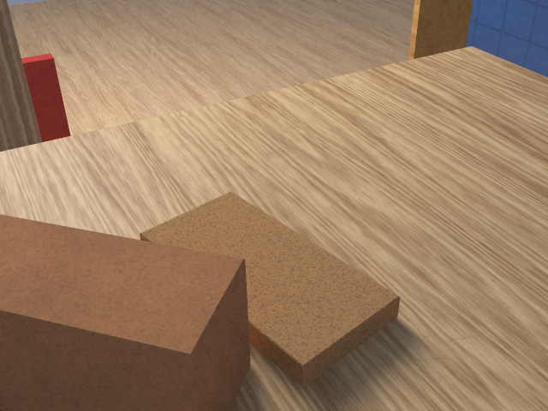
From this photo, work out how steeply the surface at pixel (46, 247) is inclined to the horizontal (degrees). ~0 deg.
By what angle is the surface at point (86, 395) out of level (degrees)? ~90 deg.
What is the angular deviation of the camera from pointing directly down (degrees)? ~57 deg.
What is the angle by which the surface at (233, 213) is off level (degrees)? ~0 deg.
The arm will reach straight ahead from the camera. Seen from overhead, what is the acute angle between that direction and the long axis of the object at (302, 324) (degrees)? ~41 deg.
